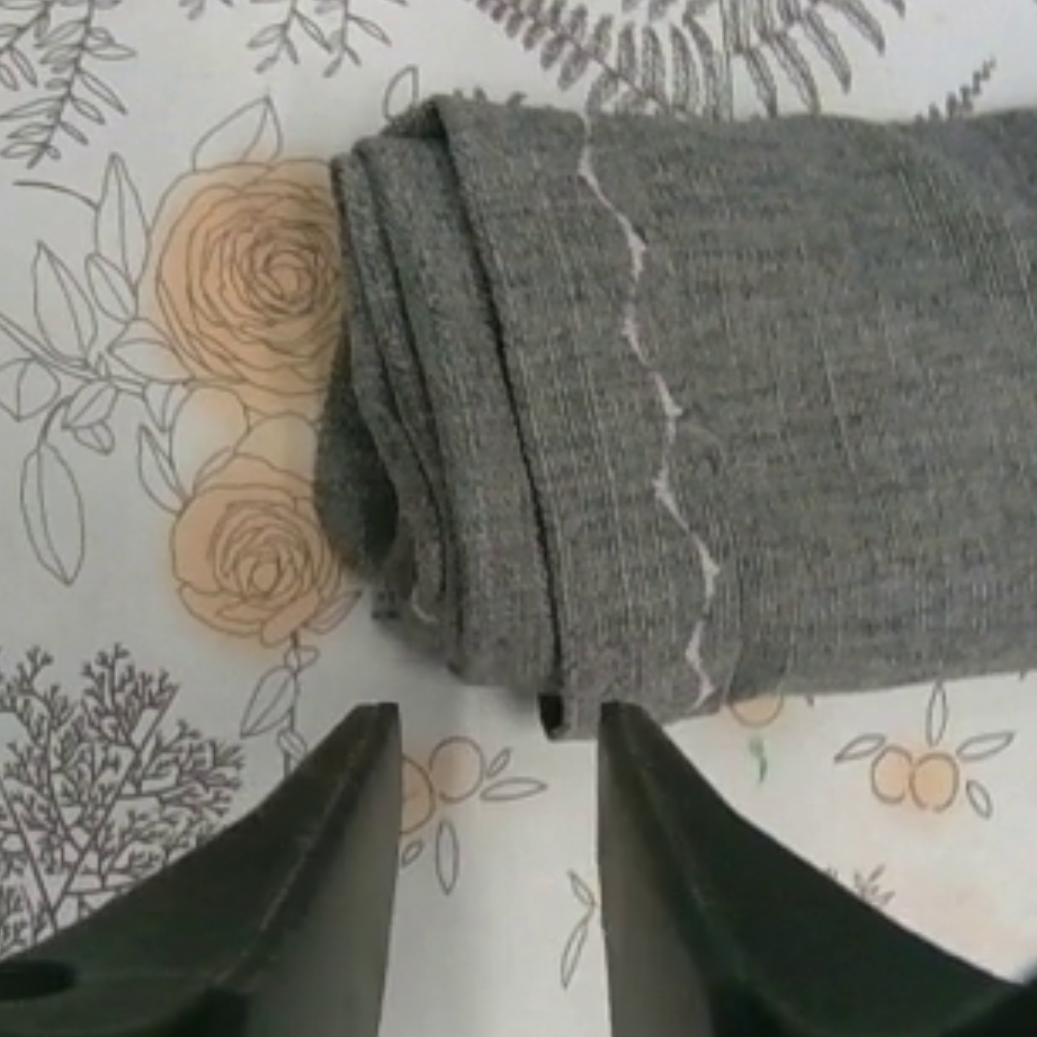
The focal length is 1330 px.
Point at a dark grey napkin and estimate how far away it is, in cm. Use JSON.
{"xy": [721, 413], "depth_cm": 18.5}
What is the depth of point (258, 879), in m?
0.093
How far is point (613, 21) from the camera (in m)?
0.216
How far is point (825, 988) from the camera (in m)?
0.073
